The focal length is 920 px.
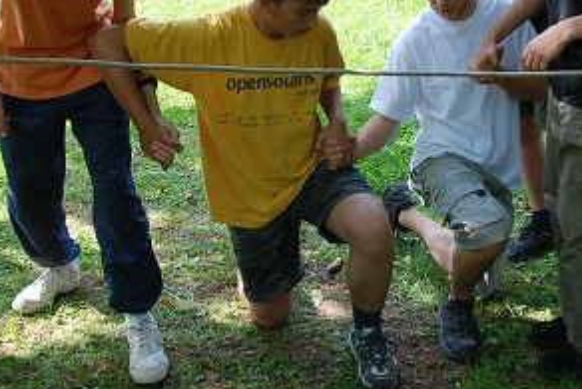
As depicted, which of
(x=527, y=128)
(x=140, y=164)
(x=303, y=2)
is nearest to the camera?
(x=303, y=2)

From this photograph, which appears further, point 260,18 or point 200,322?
point 200,322

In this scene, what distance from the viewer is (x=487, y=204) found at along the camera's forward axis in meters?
3.24

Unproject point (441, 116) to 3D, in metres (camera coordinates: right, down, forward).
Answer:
(0.57, -0.29, 3.44)

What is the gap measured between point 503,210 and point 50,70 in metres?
1.70

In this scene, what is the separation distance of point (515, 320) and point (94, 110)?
1820 millimetres

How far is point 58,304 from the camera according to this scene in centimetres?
402

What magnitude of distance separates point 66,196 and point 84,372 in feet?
5.44

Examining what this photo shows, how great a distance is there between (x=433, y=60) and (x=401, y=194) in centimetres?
99

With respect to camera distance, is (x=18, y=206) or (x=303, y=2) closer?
(x=303, y=2)

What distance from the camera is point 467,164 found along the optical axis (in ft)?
11.1

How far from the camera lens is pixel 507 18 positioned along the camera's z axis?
324cm

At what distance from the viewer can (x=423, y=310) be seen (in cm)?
381

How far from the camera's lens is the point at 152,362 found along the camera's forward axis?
347cm

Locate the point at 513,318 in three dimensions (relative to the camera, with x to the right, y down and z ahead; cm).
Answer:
(90, 50, 369)

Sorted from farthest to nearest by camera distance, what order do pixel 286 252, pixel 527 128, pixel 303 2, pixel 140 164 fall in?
pixel 140 164
pixel 527 128
pixel 286 252
pixel 303 2

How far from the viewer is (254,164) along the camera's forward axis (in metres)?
3.34

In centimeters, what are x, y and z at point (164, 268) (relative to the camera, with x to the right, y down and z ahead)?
(-56, 32, 429)

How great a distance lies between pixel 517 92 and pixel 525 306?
953mm

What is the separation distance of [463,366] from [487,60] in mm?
1133

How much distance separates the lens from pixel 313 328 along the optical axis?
3744 mm

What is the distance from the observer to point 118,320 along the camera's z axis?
390 cm

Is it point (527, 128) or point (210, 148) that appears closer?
point (210, 148)
